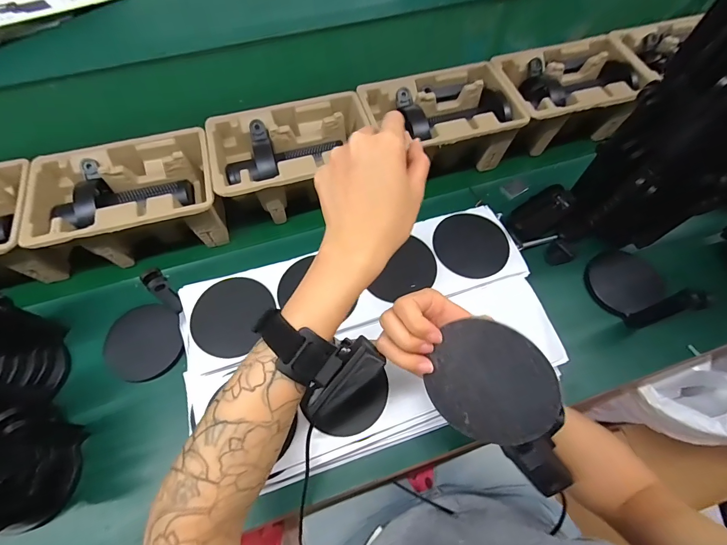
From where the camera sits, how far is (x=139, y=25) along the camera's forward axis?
0.894 m

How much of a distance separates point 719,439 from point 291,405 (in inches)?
31.70

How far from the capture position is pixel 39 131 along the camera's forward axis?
937 millimetres

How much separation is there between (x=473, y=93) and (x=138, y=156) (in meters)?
0.506

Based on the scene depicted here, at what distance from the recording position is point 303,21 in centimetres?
102.7

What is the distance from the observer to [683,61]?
358 mm

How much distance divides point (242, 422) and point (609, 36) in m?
0.793

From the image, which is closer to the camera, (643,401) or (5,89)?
(643,401)

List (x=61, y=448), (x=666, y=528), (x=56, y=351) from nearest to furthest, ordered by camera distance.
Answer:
(x=666, y=528) < (x=61, y=448) < (x=56, y=351)

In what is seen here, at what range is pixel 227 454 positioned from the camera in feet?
0.784

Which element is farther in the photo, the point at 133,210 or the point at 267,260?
the point at 267,260

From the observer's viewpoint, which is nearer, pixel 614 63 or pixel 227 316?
pixel 227 316

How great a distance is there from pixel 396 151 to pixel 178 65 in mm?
1057

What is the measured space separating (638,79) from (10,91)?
1286 millimetres

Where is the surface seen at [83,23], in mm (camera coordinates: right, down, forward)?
(-644, -573, 827)

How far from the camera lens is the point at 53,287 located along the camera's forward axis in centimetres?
51.8

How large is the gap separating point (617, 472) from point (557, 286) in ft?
0.824

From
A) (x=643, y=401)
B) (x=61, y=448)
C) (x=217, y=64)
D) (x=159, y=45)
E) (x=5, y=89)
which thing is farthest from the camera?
(x=217, y=64)

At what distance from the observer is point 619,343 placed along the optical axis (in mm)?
493

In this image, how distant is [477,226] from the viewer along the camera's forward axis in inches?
18.50

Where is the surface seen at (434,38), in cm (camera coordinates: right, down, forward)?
(19.3, -63.6, 97.6)

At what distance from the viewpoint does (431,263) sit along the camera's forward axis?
44.5cm

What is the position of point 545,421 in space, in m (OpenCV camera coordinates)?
(0.123, 0.101, 0.243)
